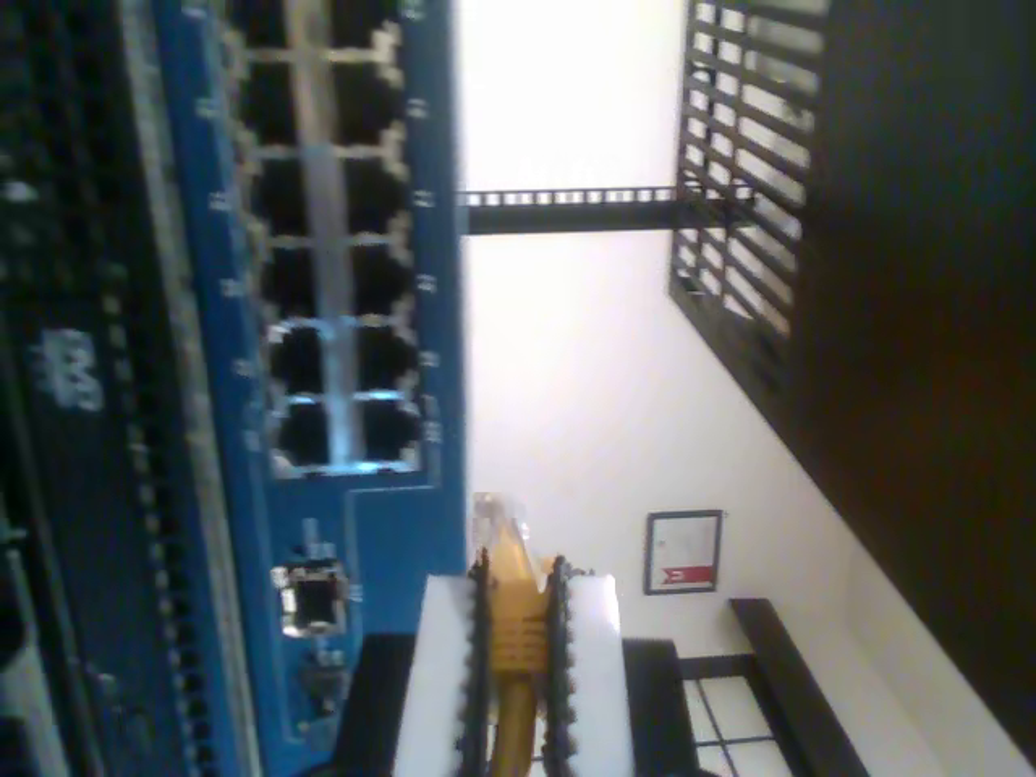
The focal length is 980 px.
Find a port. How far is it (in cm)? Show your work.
Pixel: (382, 282)
Opposite edges: (380, 245), (385, 314)
Span in the image = √((385 − 380)² + (314 − 245)²) = 69 px
Actual span ≈ 1.2 cm
Depth = focal length × actual span / span in the image = 980 × 1.2 / 69 = 17.0 cm
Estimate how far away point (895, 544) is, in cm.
33.8
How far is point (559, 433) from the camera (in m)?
4.255
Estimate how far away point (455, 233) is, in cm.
16.3
